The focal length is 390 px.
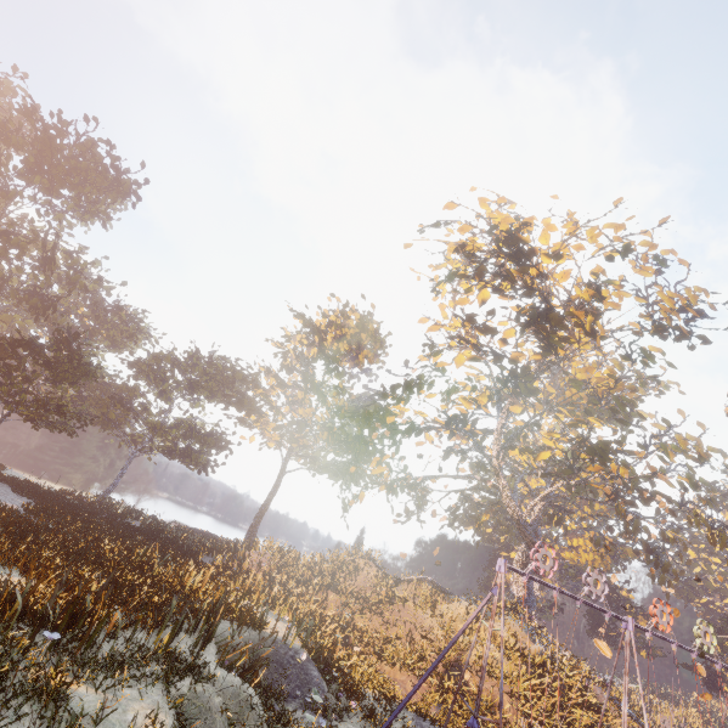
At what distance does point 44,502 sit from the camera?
837 inches

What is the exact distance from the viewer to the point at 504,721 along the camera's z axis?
58.0 feet

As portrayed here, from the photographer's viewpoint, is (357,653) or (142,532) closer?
(357,653)

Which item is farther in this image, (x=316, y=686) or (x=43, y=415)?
(x=43, y=415)

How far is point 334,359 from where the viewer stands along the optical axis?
50627 millimetres

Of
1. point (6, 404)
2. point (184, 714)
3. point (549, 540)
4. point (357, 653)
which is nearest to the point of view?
point (184, 714)

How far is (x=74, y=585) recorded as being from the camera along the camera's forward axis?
10.3 meters

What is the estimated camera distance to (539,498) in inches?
1065

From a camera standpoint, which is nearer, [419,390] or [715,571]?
[419,390]

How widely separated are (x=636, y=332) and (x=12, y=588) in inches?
1070

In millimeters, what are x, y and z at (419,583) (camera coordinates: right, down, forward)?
(4212, 16452, 29569)

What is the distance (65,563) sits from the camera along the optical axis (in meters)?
12.1

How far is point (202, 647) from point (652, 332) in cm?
2478

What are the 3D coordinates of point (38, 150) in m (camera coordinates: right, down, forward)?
(-26.15, -17.23, 30.70)

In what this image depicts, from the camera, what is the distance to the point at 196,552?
25.5 meters

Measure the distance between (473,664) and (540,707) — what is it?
3.21m

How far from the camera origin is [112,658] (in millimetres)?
7599

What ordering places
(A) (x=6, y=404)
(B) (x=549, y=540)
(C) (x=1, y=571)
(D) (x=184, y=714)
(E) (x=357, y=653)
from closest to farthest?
(D) (x=184, y=714) → (C) (x=1, y=571) → (E) (x=357, y=653) → (A) (x=6, y=404) → (B) (x=549, y=540)

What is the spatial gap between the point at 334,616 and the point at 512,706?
382 inches

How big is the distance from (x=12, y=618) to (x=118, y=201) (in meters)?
40.0

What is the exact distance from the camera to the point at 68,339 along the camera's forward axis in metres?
24.6

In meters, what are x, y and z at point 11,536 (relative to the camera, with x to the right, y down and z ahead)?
(-10.93, 5.34, 12.11)

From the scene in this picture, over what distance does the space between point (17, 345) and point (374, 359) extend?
121ft
